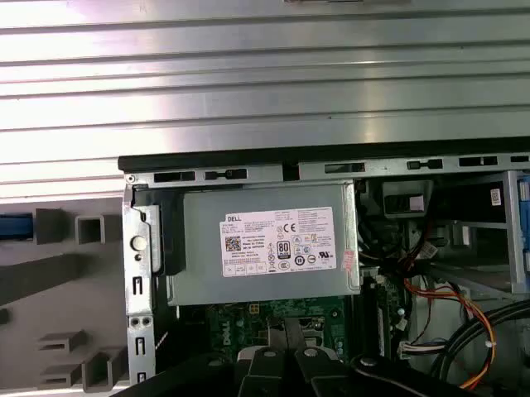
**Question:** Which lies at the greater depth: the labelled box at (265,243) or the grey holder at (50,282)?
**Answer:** grey holder

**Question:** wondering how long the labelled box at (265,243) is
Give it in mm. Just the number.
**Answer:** 117

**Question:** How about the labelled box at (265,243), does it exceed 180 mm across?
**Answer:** No

